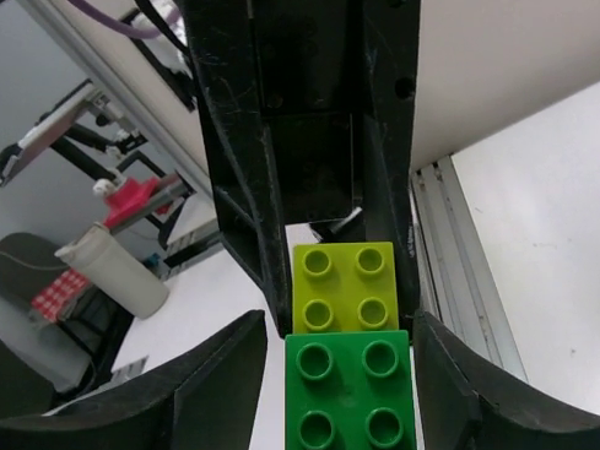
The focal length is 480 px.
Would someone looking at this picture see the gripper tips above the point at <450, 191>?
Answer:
No.
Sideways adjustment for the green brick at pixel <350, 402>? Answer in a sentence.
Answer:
Centering the tool tip on the green brick at pixel <350, 402> calls for a sideways translation of 0.2 in right.
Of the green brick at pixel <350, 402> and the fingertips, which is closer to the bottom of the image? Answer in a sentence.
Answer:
The green brick at pixel <350, 402> is closer to the bottom edge than the fingertips.
